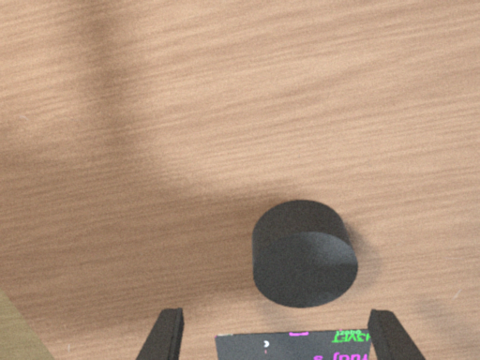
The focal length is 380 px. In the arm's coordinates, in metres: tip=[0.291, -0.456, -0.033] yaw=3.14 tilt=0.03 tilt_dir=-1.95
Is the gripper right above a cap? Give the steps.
Cap: pixel (302, 255)
Spot straight below the gripper: (271, 271)
Gap right in the picture ≈ 0.012 m
Gap up in the picture ≈ 0.009 m
Picture right, in the arm's axes = (cos(yaw), sin(yaw)) = (cos(3.14), sin(3.14)) = (-1.000, 0.002)
Picture up, in the arm's axes = (-sin(yaw), cos(yaw)) = (-0.002, -1.000)
Move = gap right × picture right + gap up × picture up = 0.012 × (-1.000, 0.002) + 0.009 × (-0.002, -1.000) = (-0.012, -0.009) m
Goal = tip + move = (0.291, -0.456) + (-0.012, -0.009) = (0.279, -0.465) m
Distance to move = √((-0.012)² + (-0.009)²) = 0.015 m
Lined up (within 0.02 m)? 0.015 < 0.02, so yes
